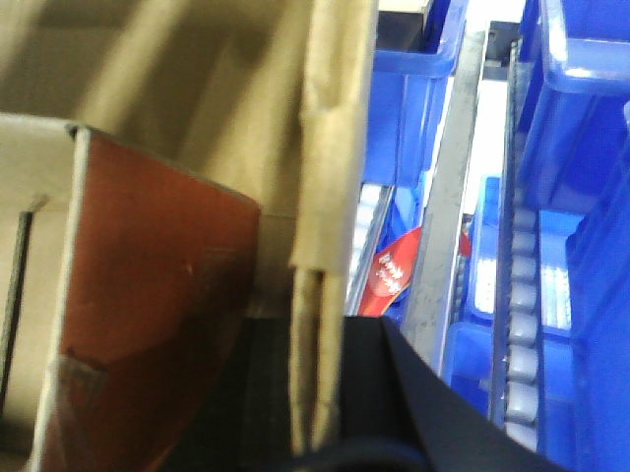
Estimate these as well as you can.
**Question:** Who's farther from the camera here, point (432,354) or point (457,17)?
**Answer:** point (457,17)

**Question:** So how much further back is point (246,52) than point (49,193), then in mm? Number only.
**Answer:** 98

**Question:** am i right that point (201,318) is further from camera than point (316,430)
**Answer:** yes

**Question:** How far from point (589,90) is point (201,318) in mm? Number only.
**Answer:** 400

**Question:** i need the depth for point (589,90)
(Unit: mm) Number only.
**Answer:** 408

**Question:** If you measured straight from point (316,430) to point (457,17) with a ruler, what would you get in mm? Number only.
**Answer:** 477

